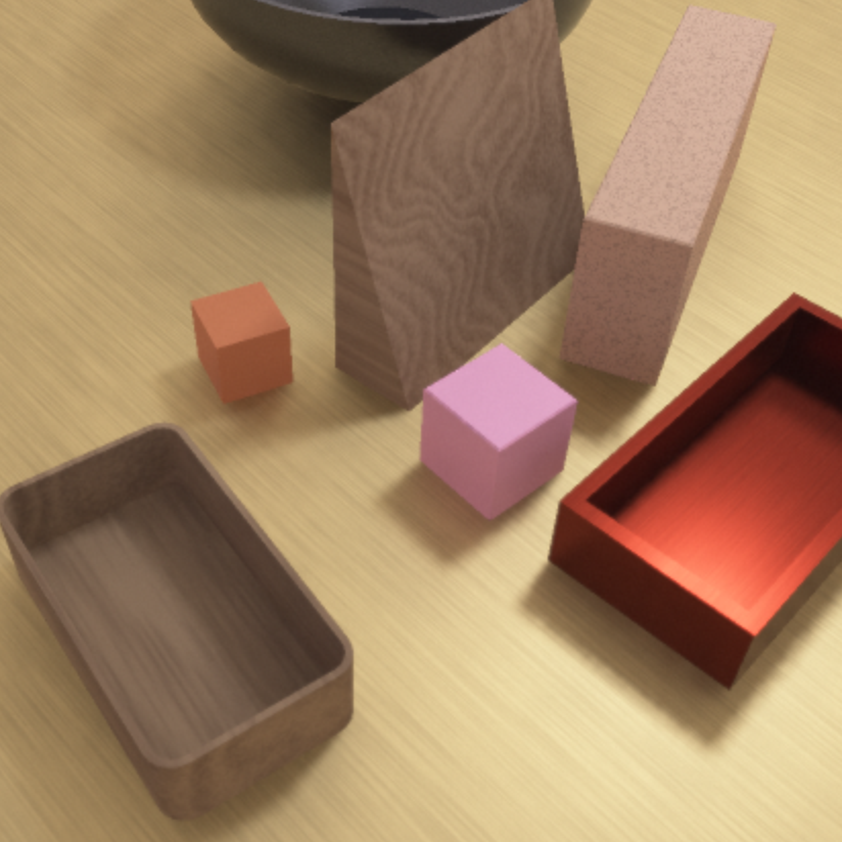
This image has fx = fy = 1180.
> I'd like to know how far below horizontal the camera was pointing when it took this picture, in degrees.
46 deg
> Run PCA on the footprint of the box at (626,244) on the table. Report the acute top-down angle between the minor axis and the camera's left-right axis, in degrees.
19 deg
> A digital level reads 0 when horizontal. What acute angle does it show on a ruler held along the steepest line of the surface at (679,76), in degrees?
0 deg
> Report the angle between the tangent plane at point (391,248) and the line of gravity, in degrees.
19 deg
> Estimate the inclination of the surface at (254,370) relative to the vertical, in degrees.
0 deg
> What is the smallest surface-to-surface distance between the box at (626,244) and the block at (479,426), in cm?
3.9 cm
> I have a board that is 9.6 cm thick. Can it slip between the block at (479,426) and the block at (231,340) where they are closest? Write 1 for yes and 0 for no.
0
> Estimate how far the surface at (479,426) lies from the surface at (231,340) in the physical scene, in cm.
9.4 cm
